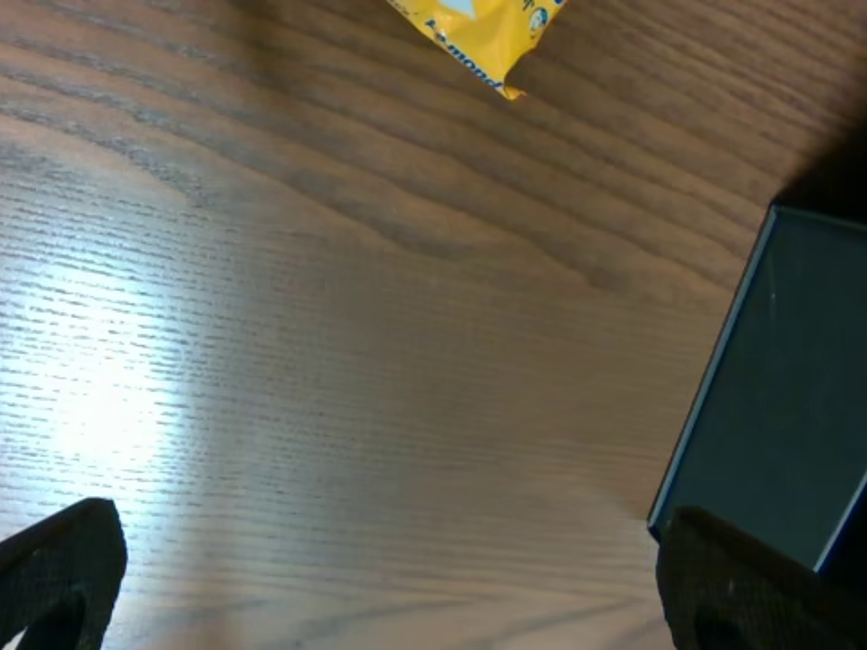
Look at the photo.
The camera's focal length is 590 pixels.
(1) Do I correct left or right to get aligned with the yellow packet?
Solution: right
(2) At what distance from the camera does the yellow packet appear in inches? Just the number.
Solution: 6.9
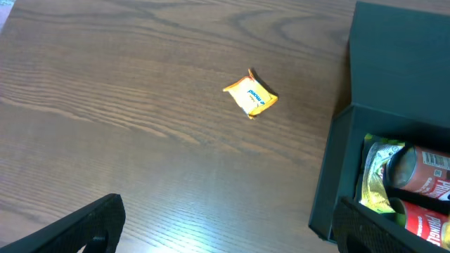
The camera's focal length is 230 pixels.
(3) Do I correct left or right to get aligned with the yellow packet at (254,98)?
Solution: right
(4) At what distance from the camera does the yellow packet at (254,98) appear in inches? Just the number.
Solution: 15.0
